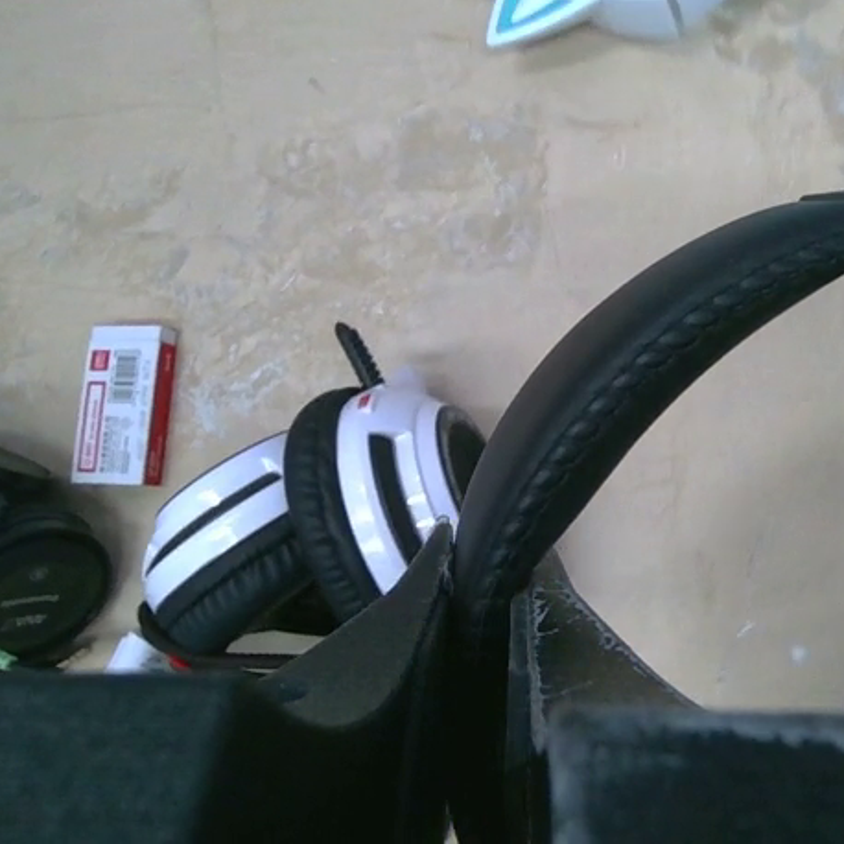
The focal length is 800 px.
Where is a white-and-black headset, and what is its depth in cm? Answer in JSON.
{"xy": [316, 507], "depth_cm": 24.9}
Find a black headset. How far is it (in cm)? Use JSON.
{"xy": [6, 581], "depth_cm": 31.9}
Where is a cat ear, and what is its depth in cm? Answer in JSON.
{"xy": [539, 6], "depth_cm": 34.2}
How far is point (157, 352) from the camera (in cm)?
36.7
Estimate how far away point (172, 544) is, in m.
0.27
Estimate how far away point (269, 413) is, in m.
0.37
